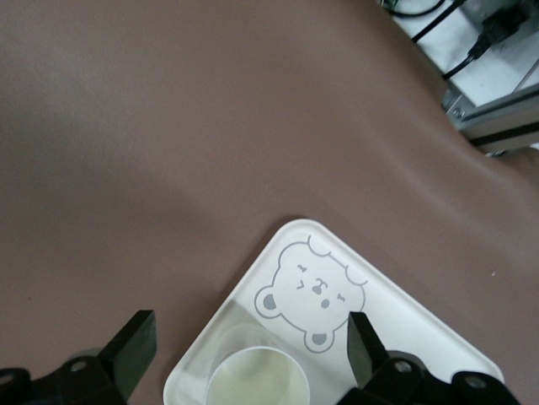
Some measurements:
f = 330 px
- Gripper vs the cup in the camera picture: move up or move down to point straight at it?
- Down.
- If I'm looking through this camera, how far away is the cup in m?
- 0.306 m.
